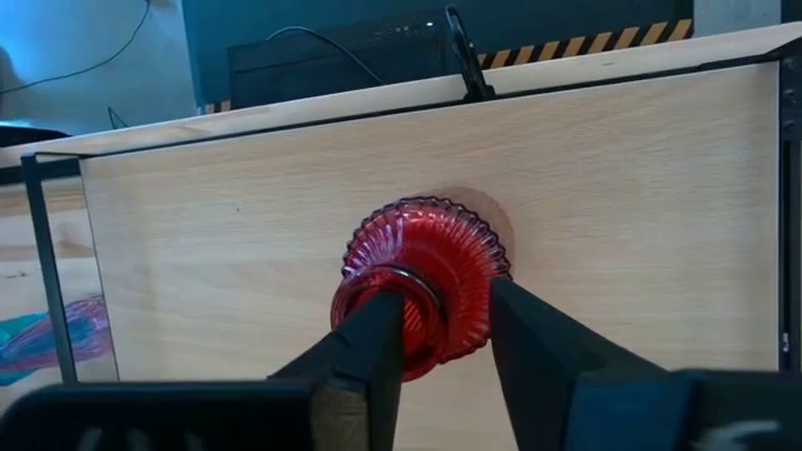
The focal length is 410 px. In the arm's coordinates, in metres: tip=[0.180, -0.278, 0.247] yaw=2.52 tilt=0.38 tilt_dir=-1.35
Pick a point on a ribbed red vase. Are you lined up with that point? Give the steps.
Ribbed red vase: at (424, 252)
Going straight down, the gripper lands at: (448, 295)
Gap right in the picture ≈ -0.009 m
Gap up in the picture ≈ 0.009 m
Picture right, in the arm's axes = (cos(yaw), sin(yaw)) = (cos(2.52), sin(2.52)) = (-0.813, 0.582)
Picture up, in the arm's axes = (-sin(yaw), cos(yaw)) = (-0.582, -0.813)
Move = gap right × picture right + gap up × picture up = -0.009 × (-0.813, 0.582) + 0.009 × (-0.582, -0.813) = (0.002, -0.013) m
Target = tip + move = (0.180, -0.278) + (0.002, -0.013) = (0.182, -0.291) m
Distance to move = √(0.002² + (-0.013)²) = 0.013 m
Lined up (within 0.02 m)? 0.013 < 0.02, so yes
